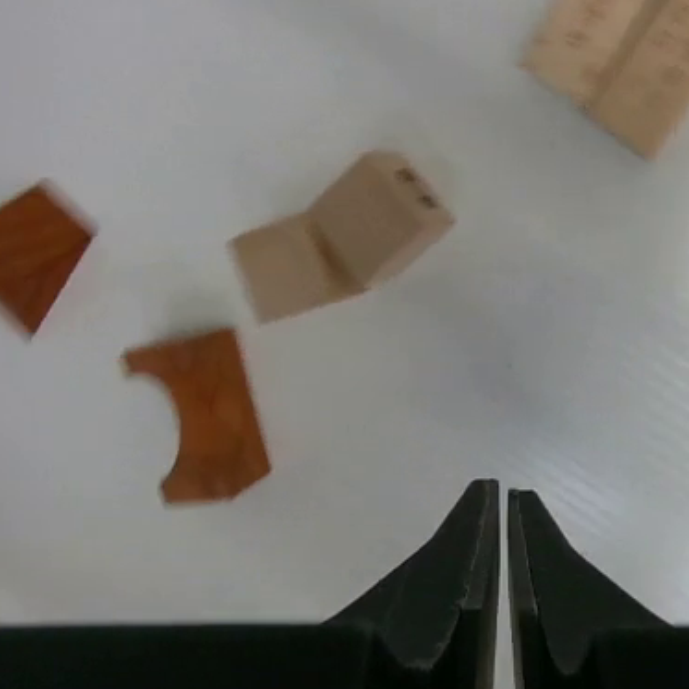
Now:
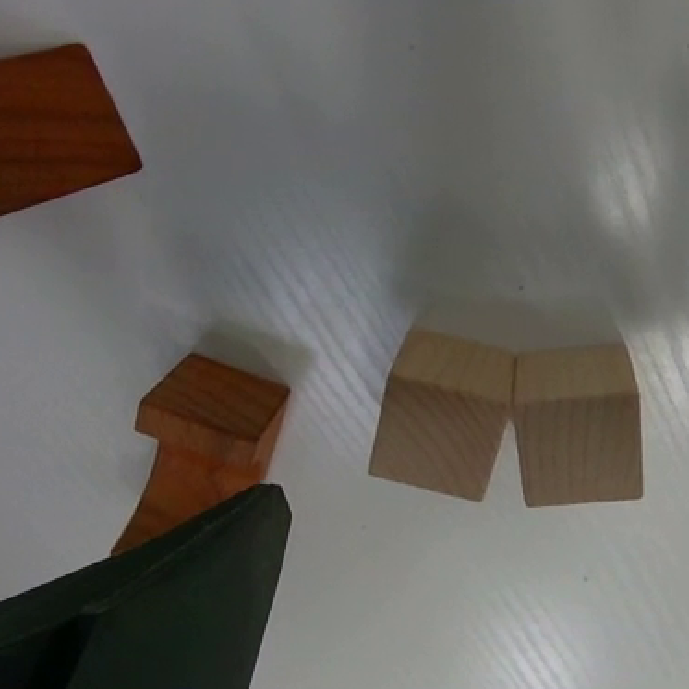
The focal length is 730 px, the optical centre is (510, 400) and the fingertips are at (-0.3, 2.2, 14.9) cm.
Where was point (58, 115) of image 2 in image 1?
[31, 227]
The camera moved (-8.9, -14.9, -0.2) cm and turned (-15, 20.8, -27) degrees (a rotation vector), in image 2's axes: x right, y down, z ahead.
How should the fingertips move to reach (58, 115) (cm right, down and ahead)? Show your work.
Match in image 1: (31, 227)
Lens distortion: small
Without the rotation = (31, 227) rotated by (15, -20.8, 27) degrees = (-345, -552)
Parallax in y = -552 - 115 = -667 px
Pixels from centre = -552 - 400 = -952 px
Depth = (focal length * move down - pixels from centre * move ahead) / parallax = (730 * (-14.9) - (-952) * (-0.2)) / (-667) = (-10877 - 190.4) / (-667) = -11067.4 / (-667) = 16.6 cm
Right of the camera ~ -10.4 cm
Down from the camera ~ -6.6 cm
Offset = (right, down, depth) - fingertips = (-10.4, -6.6, 16.6) - (-0.3, 2.2, 14.9) = (-10.1, -8.8, 1.7) cm
Is that point where the fingertips would close? no
